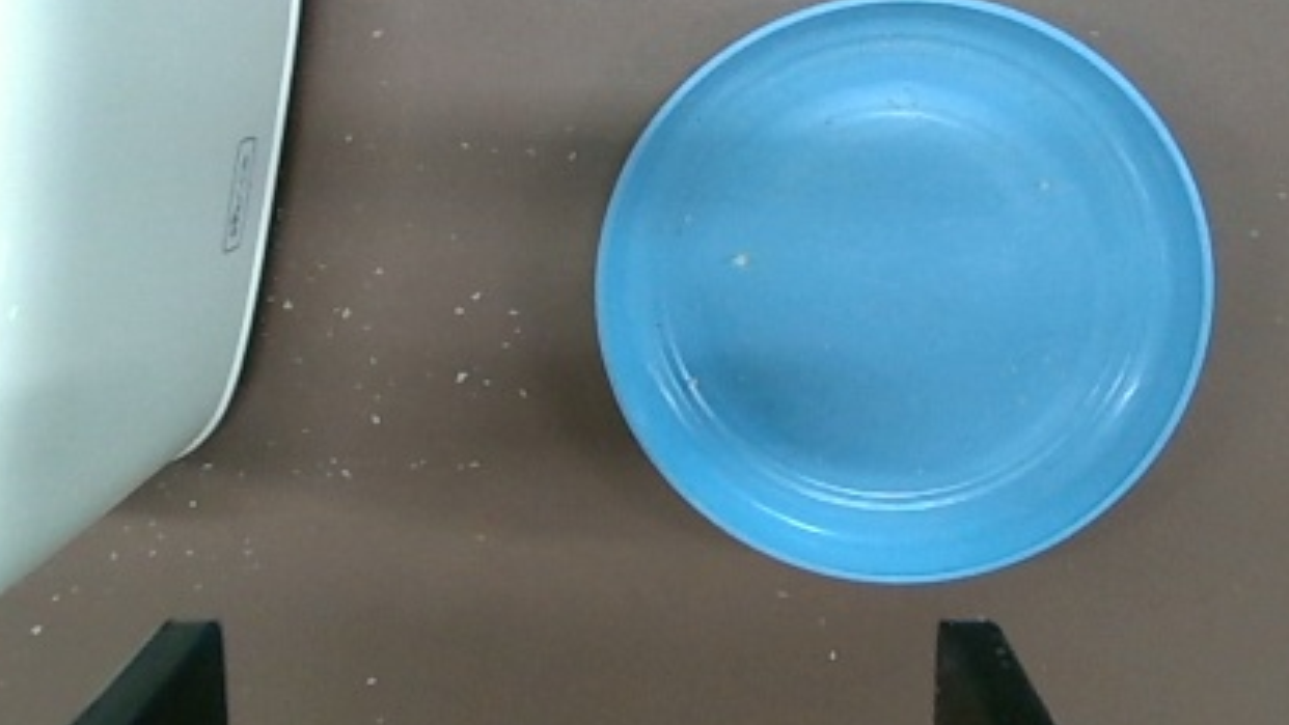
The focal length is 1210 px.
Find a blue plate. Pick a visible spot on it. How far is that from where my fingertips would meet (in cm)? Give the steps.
Where the fingertips would meet: pixel (585, 648), depth: about 16.4 cm
Blue plate: pixel (904, 269), depth: about 41.0 cm
Ahead = object depth - fingertip depth = 41.0 - 16.4 = 24.6 cm
Right of the fingertips: about 9.3 cm
Down from the fingertips: about -3.6 cm
Total distance = sqrt(ahead^2 + right^2 + down^2) = sqrt(24.6^2 + 9.3^2 + (-3.6)^2) = 26.5 cm
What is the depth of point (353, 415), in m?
0.44
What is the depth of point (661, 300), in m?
0.41
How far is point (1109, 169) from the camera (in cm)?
39.2
